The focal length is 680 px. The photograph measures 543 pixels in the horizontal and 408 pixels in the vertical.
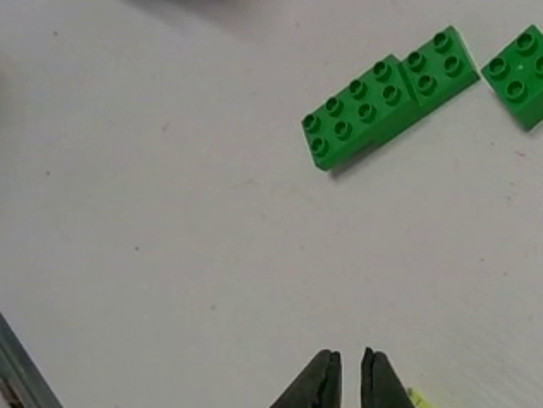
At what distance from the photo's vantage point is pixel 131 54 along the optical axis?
1.810ft

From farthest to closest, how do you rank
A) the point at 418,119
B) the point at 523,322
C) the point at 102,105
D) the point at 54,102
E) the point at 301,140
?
1. the point at 54,102
2. the point at 102,105
3. the point at 301,140
4. the point at 418,119
5. the point at 523,322

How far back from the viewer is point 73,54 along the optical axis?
0.61m

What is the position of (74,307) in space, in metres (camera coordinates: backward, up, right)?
(-0.511, -0.076, -0.141)

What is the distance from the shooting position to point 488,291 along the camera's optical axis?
0.981 feet

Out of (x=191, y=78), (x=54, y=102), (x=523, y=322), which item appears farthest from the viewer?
(x=54, y=102)

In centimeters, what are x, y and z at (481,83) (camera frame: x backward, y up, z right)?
(-33.5, 6.0, 10.5)

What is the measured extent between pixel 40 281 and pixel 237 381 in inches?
9.10

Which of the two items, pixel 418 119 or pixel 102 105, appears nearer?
pixel 418 119

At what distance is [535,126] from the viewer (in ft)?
1.01

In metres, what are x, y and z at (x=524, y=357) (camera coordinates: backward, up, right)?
(-0.278, -0.066, 0.111)

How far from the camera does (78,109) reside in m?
0.58

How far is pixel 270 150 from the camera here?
1.383 feet

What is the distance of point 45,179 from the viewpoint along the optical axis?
0.58m

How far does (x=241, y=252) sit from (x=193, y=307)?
0.161 ft

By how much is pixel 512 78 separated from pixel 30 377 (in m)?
0.41

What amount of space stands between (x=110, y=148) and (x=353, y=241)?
0.24 m

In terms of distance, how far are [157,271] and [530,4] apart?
28.0 centimetres

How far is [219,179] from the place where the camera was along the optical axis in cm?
44.5

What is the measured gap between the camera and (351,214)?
36.6cm

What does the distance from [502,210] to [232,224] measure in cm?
17.7

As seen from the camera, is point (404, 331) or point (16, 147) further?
point (16, 147)

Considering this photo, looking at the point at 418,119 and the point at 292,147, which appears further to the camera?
the point at 292,147
